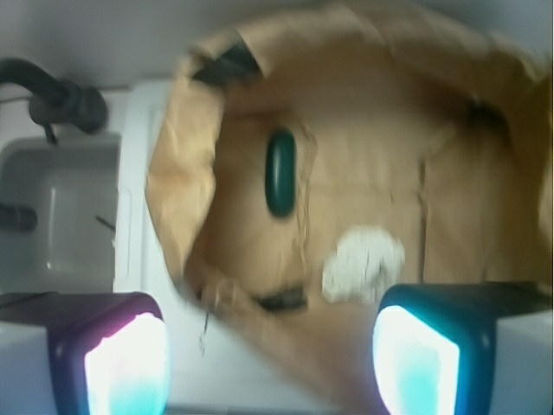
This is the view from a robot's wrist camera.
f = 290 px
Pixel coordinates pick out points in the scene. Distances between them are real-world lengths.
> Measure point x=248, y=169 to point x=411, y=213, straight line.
150 mm
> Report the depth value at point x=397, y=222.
246 mm
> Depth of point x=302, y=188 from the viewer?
253 mm
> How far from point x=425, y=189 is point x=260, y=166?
147 mm
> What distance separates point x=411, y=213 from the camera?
247 mm
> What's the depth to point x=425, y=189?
247 mm
